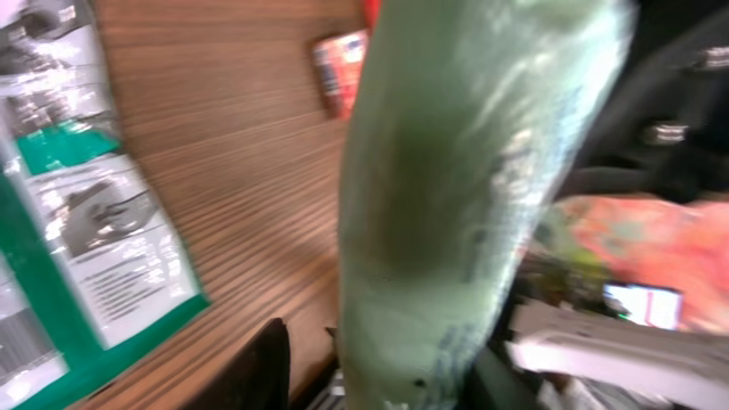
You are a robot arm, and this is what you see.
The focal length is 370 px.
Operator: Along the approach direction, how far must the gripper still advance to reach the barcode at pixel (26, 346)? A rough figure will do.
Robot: 7 centimeters along the approach axis.
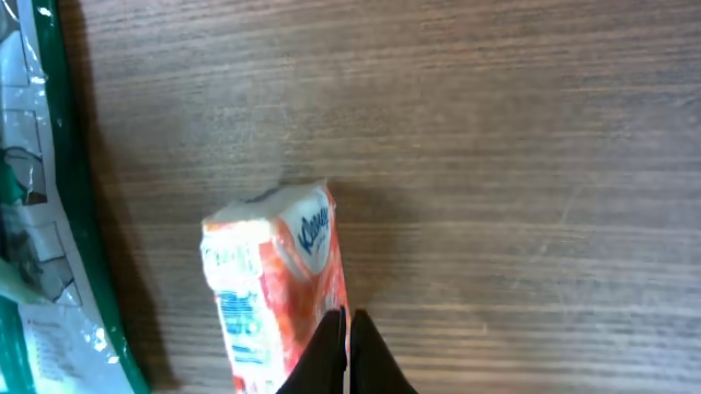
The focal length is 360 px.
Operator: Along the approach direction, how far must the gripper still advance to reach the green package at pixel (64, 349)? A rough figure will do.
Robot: 5 centimeters along the approach axis.
